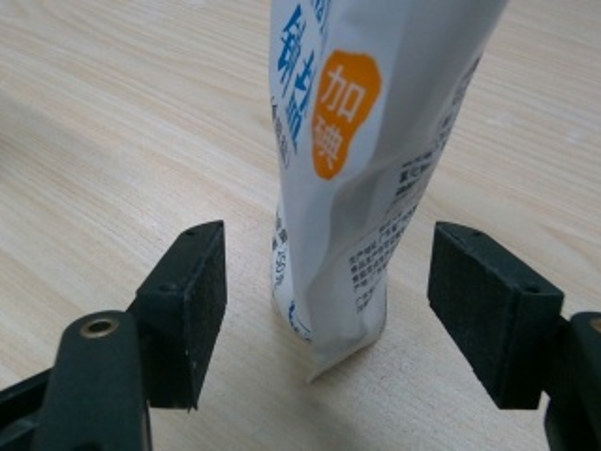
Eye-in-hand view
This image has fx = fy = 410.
How far is the surface at (553, 243) from where the picture was taken? 188 millimetres
Tell me the distance from the viewpoint to the surface at (194, 350). 74 millimetres
please estimate depth for the surface at (498, 207) 200 millimetres
Compute the depth of the surface at (66, 141) in camera coordinates. 207 millimetres
camera to the surface at (491, 233) distance pls 189 millimetres
